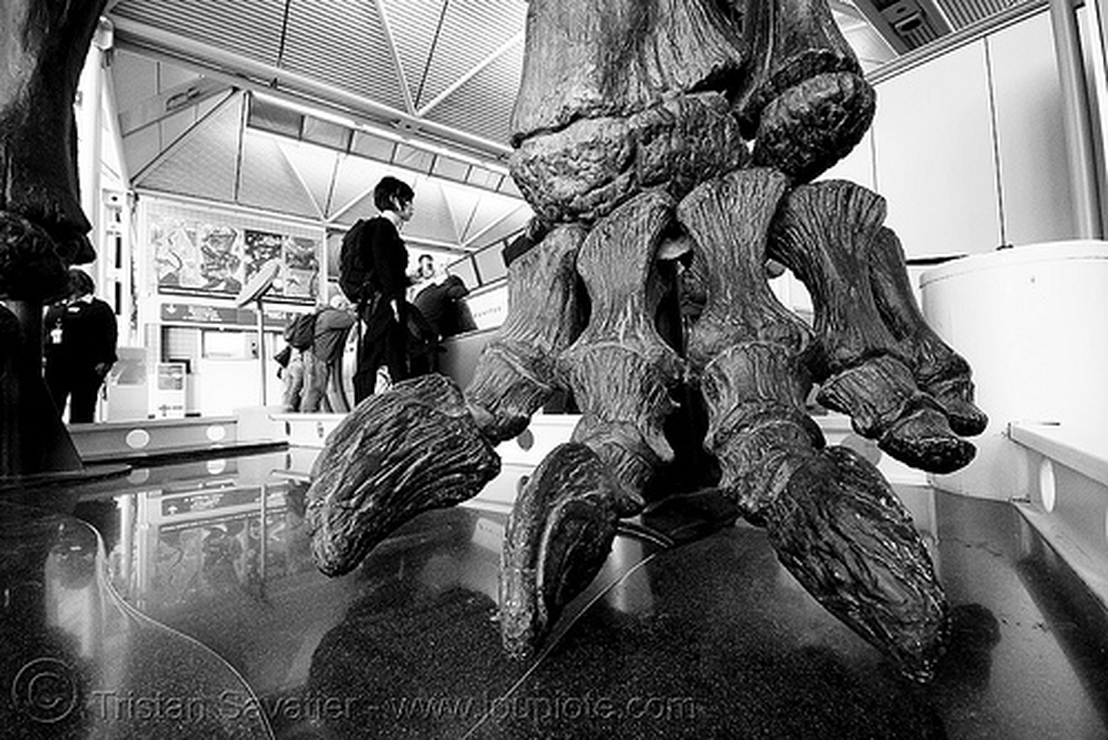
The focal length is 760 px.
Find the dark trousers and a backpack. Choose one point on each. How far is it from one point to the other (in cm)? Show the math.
Dark trousers: at (380, 357), depth ≈ 415.5 cm
Backpack: at (353, 266), depth ≈ 422.2 cm
Offset in the image plane ≈ 53.1 cm
Depth offset = 422.2 − 415.5 = 6.7 cm
Straight-line distance = √(offset in the image plane² + depth offset²) = √(53.1² + 6.7²) = 53.5 cm
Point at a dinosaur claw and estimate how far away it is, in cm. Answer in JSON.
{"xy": [860, 557], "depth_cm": 94.3}
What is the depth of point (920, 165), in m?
3.208
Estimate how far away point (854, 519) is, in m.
0.953
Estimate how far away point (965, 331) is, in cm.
188.5
